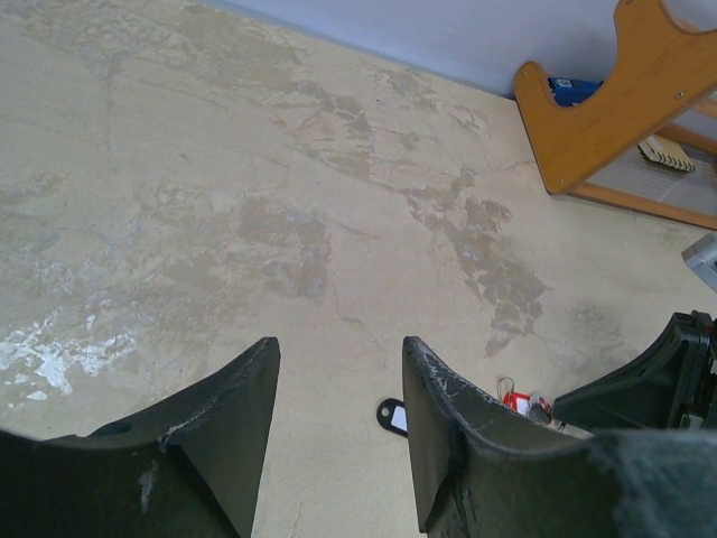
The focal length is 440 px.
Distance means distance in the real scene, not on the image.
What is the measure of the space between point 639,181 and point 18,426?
71.8 cm

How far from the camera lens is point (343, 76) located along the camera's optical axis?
17.61 inches

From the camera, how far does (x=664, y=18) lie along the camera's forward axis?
39.8cm

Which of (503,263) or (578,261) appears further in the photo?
(578,261)

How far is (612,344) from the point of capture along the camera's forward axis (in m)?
0.438

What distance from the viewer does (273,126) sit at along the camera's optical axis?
38.0cm

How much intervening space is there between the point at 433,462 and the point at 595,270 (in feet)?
1.514

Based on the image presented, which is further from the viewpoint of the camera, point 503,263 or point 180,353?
point 503,263

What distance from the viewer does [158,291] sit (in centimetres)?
28.1

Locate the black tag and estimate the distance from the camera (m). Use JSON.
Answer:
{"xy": [391, 414], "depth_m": 0.307}

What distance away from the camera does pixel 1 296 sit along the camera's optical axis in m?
0.244

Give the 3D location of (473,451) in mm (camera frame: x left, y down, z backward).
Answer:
(-15, 25, -60)

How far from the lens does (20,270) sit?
254 millimetres

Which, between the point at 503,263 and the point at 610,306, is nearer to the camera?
the point at 503,263

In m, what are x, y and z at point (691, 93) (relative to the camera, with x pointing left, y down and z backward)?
(-0.282, -0.154, -0.370)

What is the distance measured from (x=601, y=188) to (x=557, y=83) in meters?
0.148

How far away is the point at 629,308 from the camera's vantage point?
1.558ft

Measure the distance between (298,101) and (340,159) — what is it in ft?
0.231
